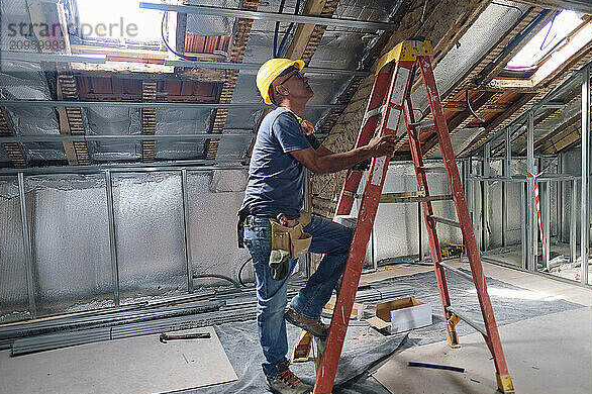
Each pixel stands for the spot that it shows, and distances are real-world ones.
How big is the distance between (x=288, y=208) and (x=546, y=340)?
1.94 m

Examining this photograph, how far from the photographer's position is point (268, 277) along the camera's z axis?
2.00 m

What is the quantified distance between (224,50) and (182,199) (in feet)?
5.23

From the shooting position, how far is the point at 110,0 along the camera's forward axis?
8.35ft

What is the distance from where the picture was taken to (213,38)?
2.77 m

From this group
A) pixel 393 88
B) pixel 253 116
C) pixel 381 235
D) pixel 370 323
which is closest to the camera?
pixel 393 88

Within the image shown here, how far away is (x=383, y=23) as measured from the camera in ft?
9.09

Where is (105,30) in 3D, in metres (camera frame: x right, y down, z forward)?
(-1.22, -1.07, 2.70)

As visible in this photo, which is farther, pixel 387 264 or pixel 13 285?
pixel 387 264

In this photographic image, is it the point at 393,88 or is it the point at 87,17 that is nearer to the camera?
the point at 393,88

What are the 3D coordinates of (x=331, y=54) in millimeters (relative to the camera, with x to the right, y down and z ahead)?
(264, -1053, 3102)

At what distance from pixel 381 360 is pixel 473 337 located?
699mm

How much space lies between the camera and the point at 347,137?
11.5ft

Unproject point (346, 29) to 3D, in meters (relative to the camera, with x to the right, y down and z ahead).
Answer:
(0.34, -1.15, 2.90)

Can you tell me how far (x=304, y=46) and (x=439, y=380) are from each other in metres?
2.19

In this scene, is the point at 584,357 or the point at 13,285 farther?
the point at 13,285

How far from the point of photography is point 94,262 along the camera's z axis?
3686 mm

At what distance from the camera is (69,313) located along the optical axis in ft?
11.6

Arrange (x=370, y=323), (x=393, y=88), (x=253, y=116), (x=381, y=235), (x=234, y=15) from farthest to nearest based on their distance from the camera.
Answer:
(x=381, y=235) → (x=253, y=116) → (x=370, y=323) → (x=234, y=15) → (x=393, y=88)

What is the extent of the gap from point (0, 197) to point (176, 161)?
1.42 metres

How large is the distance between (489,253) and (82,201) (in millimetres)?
4632

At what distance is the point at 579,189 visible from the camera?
19.0 ft

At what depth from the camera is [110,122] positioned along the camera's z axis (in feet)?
10.8
